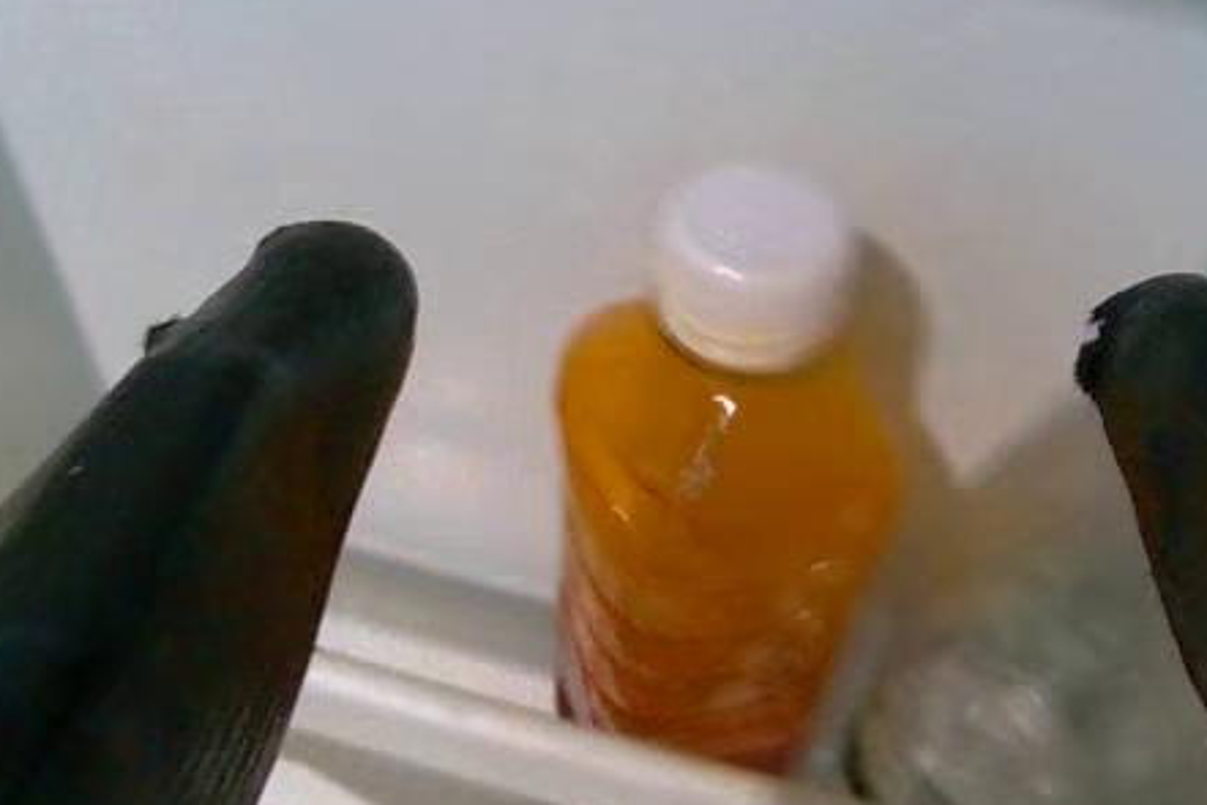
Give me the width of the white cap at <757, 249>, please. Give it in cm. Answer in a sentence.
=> The white cap at <757, 249> measures 3.0 cm across.
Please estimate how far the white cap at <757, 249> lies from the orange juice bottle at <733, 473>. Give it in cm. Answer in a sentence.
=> The direct distance between the white cap at <757, 249> and the orange juice bottle at <733, 473> works out to 3.6 cm.
